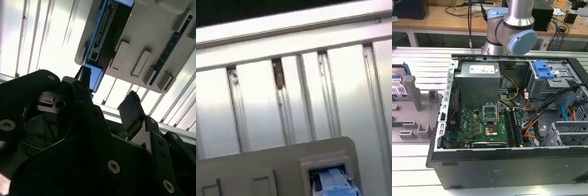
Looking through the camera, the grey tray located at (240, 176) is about 33.1 cm away.
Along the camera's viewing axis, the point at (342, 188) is 19.2 cm out.
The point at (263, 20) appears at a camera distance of 34.8 cm.
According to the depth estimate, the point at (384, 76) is 34.3 cm from the camera.
